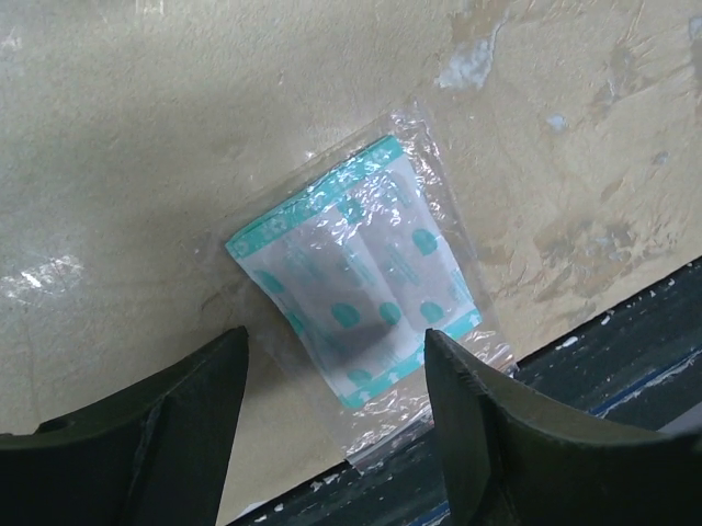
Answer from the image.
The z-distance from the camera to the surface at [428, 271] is 16.4 cm.
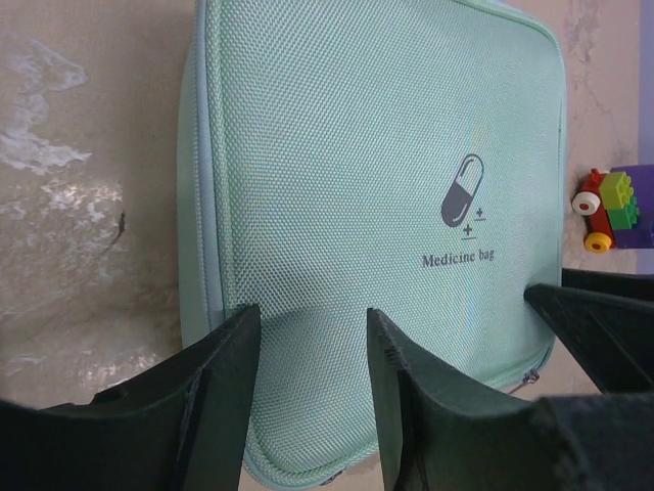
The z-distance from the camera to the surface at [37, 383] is 18.2 cm.
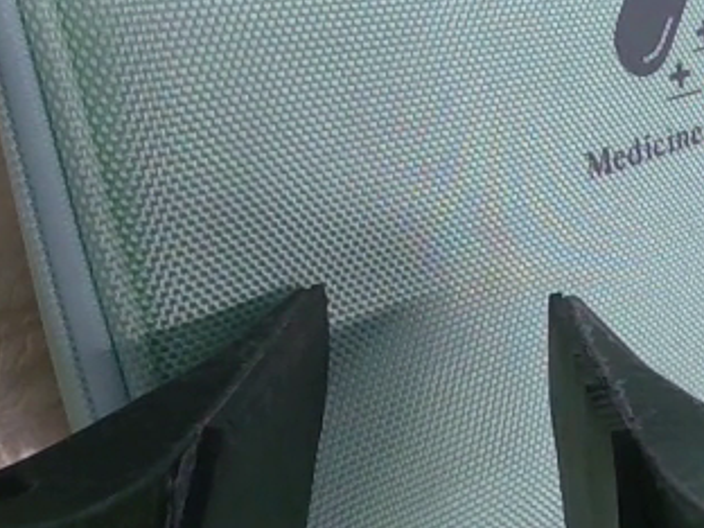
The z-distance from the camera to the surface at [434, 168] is 16.1 cm.
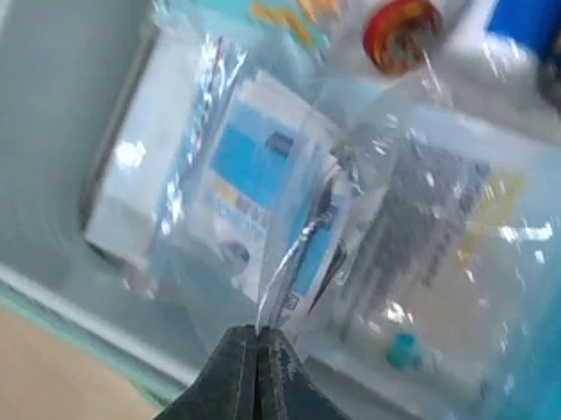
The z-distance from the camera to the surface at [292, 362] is 11.8 cm.
